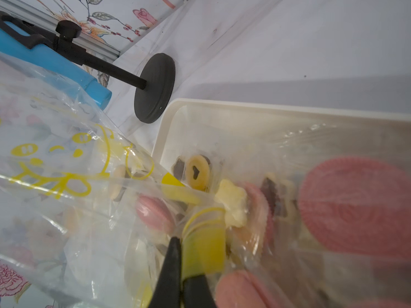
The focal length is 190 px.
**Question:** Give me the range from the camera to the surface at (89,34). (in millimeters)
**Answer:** Around 506 mm.

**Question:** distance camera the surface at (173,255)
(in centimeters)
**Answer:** Around 8.0 cm.

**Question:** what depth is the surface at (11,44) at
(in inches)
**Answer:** Around 5.5 in.

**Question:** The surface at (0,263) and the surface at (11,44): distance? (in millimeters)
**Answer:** Around 719 mm.

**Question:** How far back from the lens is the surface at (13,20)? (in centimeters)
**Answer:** Around 15.2 cm.

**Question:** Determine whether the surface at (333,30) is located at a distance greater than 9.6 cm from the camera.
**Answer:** Yes.

